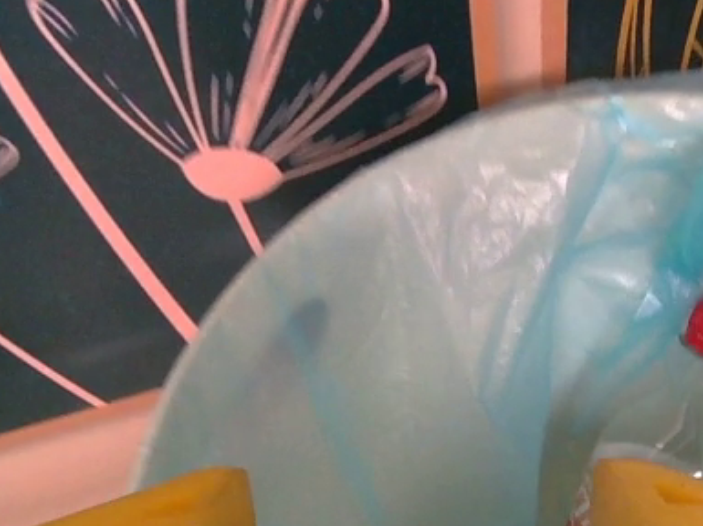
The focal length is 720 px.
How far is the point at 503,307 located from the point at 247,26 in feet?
0.470

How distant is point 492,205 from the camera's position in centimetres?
23.5

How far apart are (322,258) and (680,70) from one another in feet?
0.720

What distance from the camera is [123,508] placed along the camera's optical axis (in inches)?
3.15

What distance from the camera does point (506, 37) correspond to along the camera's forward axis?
300 mm

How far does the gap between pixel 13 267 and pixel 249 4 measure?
0.548 feet

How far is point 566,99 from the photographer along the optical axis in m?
0.229

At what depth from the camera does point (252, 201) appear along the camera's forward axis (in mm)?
338

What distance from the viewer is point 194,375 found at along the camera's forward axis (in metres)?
0.193

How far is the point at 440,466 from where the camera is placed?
27.0 centimetres

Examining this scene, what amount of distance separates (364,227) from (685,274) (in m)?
0.124

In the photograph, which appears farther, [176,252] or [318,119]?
[176,252]

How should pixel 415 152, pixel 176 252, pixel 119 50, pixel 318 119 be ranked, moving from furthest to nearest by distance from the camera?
pixel 176 252, pixel 318 119, pixel 119 50, pixel 415 152

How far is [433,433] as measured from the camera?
266 millimetres

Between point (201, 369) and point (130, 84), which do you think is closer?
point (201, 369)

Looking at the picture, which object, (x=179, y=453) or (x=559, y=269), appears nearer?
(x=179, y=453)

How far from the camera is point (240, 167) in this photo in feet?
1.060

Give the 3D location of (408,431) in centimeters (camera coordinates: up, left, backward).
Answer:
(-6.1, -2.1, -26.4)

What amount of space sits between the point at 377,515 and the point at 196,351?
11.1cm

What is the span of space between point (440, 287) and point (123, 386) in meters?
0.242

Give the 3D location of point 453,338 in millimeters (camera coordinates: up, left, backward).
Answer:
(-26, -36, -253)

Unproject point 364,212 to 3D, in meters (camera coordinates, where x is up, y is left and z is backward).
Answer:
(0.016, -0.004, -0.223)

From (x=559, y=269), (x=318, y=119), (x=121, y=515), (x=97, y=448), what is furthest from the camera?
(x=97, y=448)
